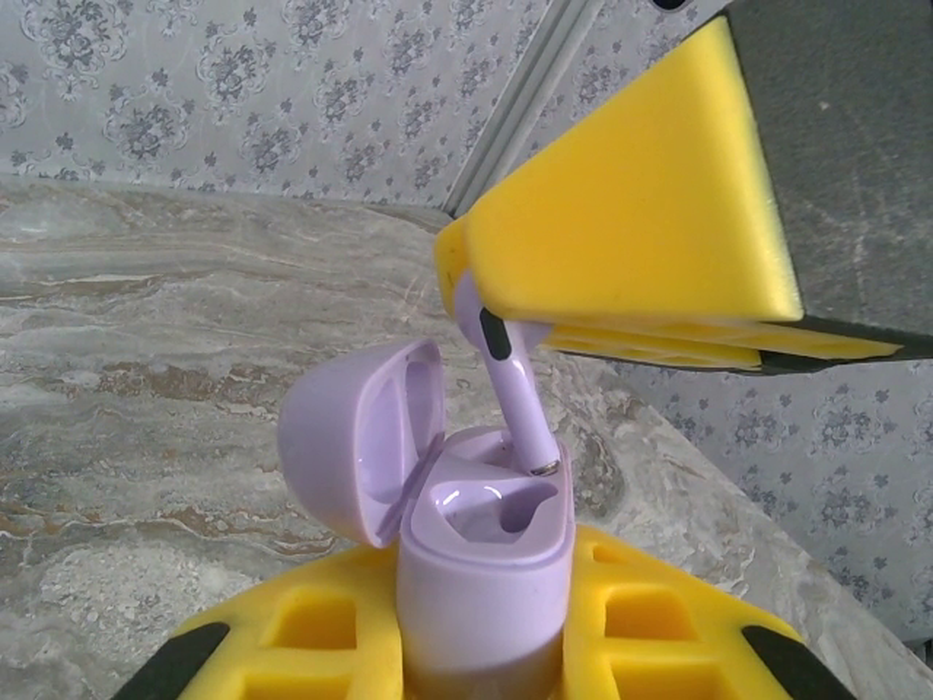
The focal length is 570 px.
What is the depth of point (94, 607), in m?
0.230
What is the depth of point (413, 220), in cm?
68.5
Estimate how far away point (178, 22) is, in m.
0.431
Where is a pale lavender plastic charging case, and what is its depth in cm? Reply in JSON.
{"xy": [484, 528], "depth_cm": 7.4}
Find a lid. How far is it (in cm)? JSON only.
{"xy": [360, 422], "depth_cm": 6.3}
